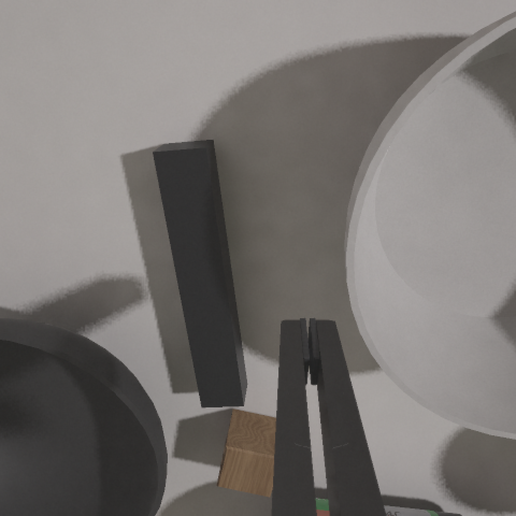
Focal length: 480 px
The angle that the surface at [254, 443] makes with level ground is 90 deg.
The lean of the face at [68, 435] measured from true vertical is 89 deg.
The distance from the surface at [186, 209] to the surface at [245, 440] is 120 mm.
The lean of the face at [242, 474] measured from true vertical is 90 deg.
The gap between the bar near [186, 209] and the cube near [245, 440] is 15 mm.
